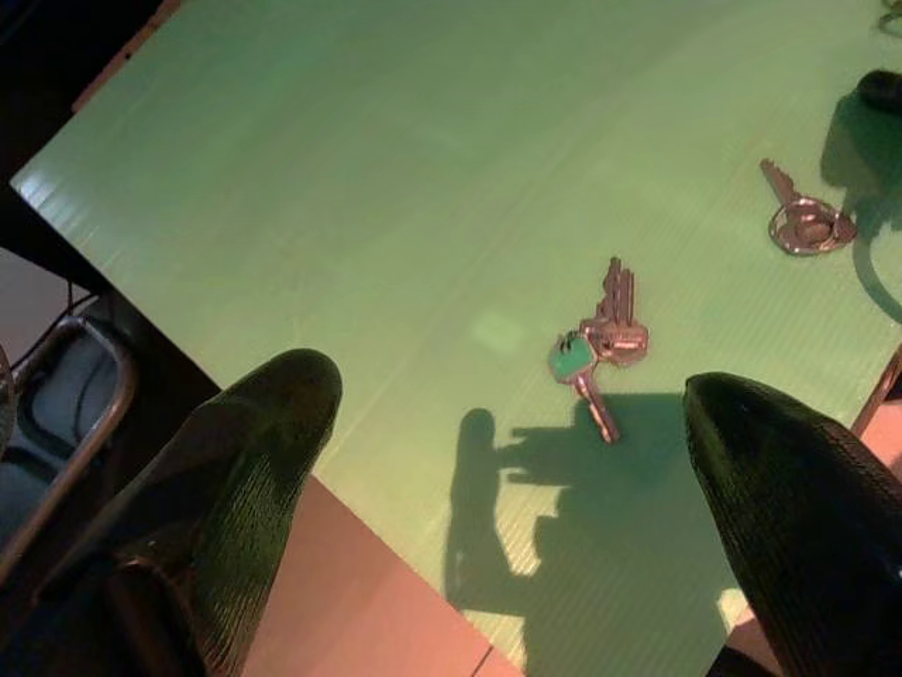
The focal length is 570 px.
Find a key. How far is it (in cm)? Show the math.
Pixel: (571, 360)
Endpoints: (559, 340), (619, 435)
Size in pixels = sqrt((619 - 559)**2 + (435 - 340)**2) = 112 px
Actual size ~ 4.6 cm
Depth = focal length * actual size / size in pixels = 570 * 4.6 / 112 = 23.4 cm
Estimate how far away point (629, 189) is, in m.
0.26
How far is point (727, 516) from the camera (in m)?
0.09
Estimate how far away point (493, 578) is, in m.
0.21
